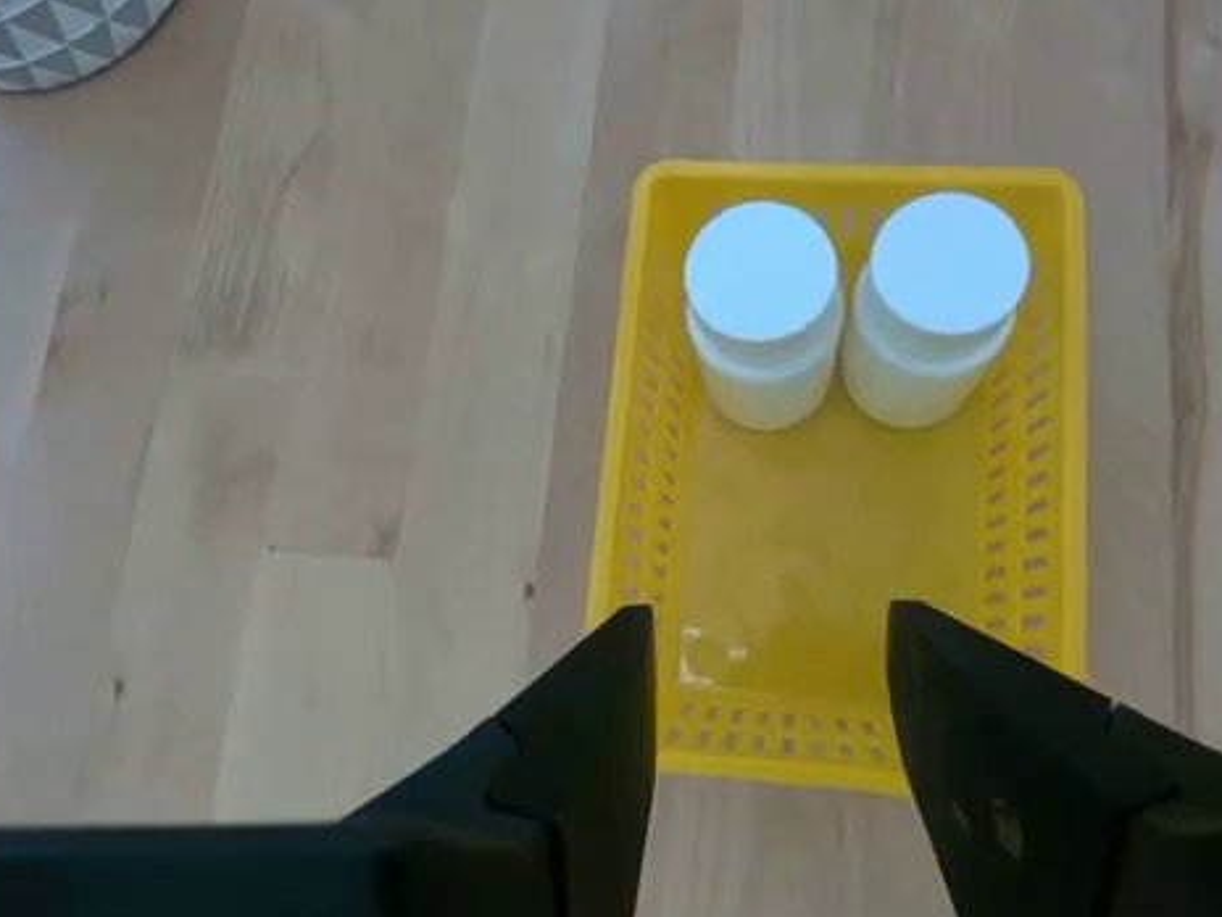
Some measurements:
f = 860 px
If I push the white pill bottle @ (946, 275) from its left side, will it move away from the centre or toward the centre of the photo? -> away from the centre
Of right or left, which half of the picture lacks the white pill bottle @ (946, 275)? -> left
